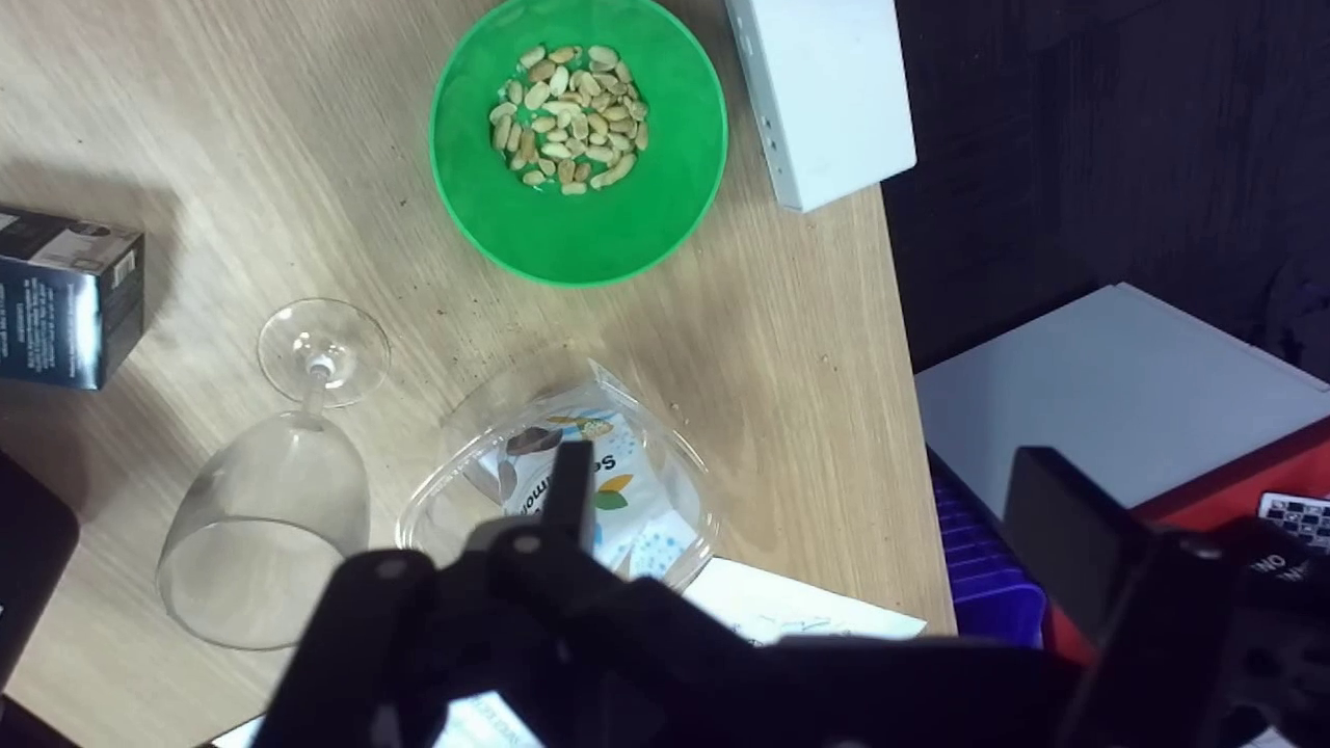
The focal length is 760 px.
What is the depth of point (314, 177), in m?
0.439
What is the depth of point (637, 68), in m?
0.431
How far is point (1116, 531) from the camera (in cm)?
12.7
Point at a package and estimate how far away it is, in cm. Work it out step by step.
Position in the image: (71, 261)
Endpoints: (72, 219), (72, 386)
Apparent size = 386 − 219 = 167 px
Actual size ≈ 9.0 cm
Depth = focal length × actual size / apparent size = 760 × 9.0 / 167 = 41.0 cm
